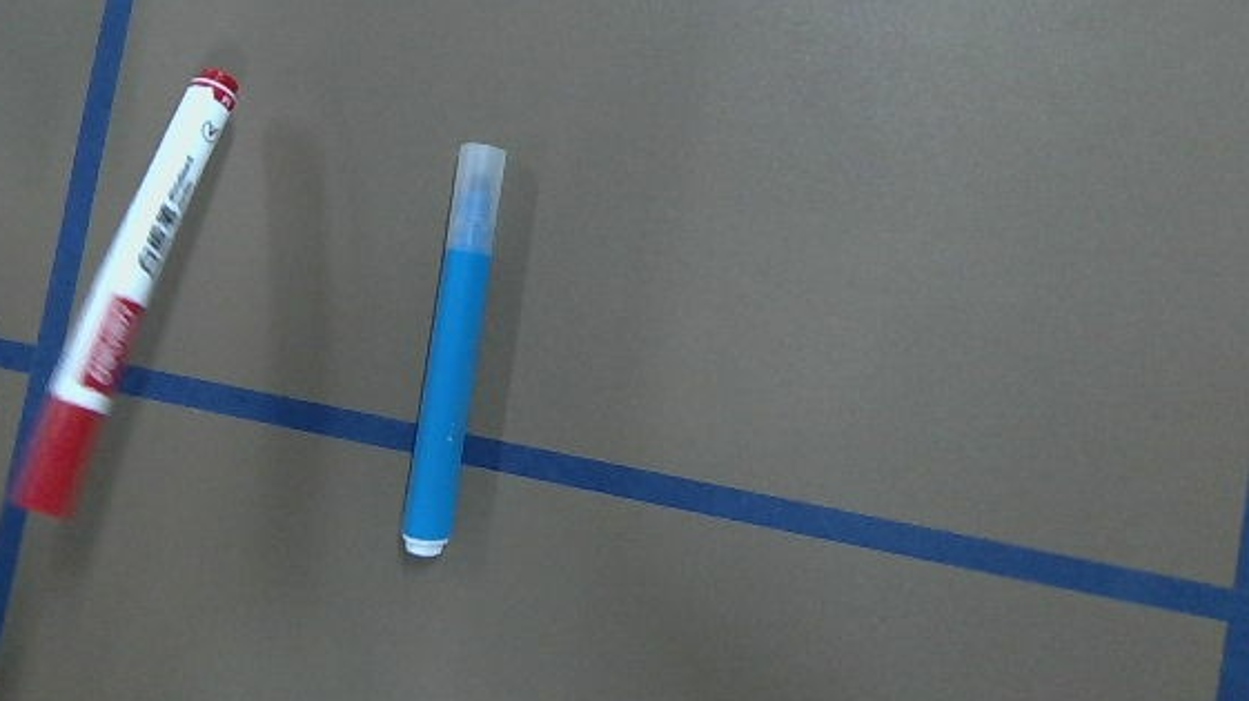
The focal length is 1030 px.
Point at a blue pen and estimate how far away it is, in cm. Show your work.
Position in the image: (457, 328)
Opposite edges: (423, 554), (485, 144)
Size in pixels = sqrt((485 - 423)^2 + (554 - 144)^2) = 415 px
Real size: about 13.3 cm
Distance from the camera = focal length * real size / size in pixels = 1030 * 13.3 / 415 = 33.0 cm
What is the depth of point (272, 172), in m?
0.36
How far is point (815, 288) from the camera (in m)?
0.33
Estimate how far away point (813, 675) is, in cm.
32.1
